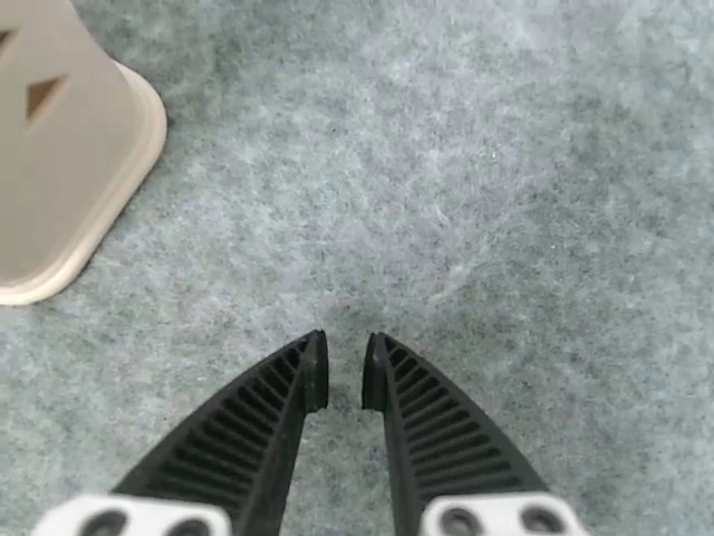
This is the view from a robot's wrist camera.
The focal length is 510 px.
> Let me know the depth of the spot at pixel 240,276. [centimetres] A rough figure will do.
14 centimetres
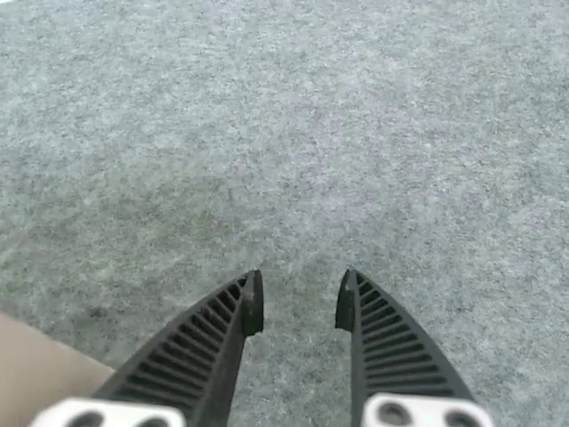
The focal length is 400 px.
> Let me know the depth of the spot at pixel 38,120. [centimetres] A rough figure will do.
25 centimetres
